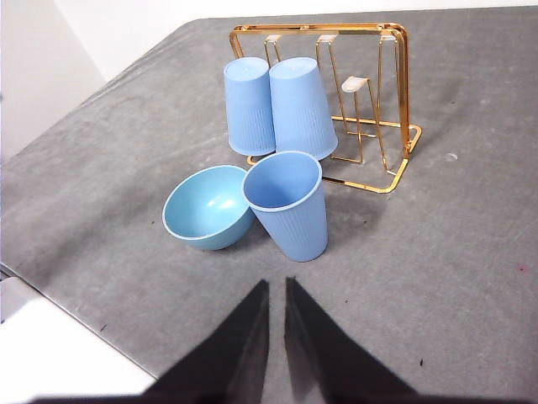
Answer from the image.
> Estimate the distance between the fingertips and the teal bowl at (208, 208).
roughly 397 mm
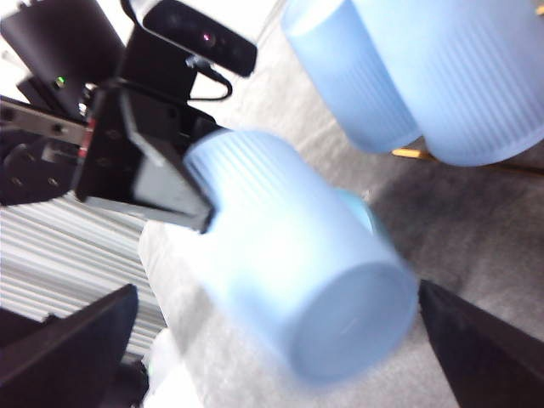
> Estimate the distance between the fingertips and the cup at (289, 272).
roughly 23 mm
